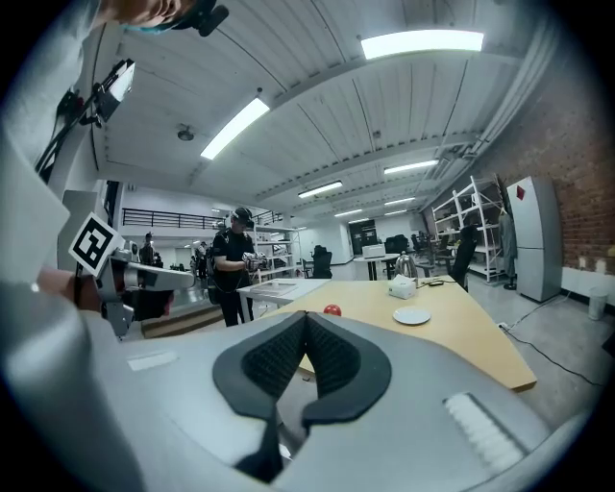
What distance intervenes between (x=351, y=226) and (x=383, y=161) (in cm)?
326.9

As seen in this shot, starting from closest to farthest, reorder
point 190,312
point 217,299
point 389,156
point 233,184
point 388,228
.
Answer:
1. point 217,299
2. point 190,312
3. point 389,156
4. point 233,184
5. point 388,228

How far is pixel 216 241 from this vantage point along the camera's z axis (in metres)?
1.326

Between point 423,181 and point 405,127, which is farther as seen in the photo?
point 423,181

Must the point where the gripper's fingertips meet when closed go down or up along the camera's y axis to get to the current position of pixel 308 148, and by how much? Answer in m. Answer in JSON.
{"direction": "up", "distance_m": 1.731}

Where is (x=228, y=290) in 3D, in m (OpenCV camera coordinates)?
(-0.815, 0.514, 1.348)

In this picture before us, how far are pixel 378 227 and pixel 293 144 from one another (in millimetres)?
4547

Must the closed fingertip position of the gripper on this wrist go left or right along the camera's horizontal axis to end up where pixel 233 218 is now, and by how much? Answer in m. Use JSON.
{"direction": "left", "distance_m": 0.735}

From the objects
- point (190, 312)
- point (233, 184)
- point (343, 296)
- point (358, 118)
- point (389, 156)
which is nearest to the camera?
point (343, 296)

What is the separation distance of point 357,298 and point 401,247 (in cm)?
387.4

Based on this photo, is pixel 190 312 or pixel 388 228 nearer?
pixel 190 312

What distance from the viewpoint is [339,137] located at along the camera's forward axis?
2.146 meters

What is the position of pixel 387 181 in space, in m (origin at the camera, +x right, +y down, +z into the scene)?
(2.495, -1.856, 3.991)

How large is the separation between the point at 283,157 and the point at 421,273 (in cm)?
446.9

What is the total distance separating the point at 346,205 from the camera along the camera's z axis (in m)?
5.448

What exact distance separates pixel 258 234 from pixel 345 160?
2777 mm

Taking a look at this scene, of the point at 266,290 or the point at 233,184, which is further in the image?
the point at 233,184

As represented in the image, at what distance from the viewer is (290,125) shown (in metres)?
1.789

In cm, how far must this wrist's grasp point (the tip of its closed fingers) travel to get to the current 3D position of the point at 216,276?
155.6

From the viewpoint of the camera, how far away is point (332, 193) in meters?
4.739

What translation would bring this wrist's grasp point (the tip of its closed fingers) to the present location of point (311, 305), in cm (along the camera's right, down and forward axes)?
(3.4, 33.4, 72.3)

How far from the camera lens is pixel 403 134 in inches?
77.50

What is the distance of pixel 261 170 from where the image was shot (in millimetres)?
2877

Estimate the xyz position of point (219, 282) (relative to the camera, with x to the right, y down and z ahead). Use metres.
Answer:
(-0.896, 0.431, 1.324)

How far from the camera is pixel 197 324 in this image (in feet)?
5.957

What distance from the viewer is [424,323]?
0.410m

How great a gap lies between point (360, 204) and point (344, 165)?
2.853 metres
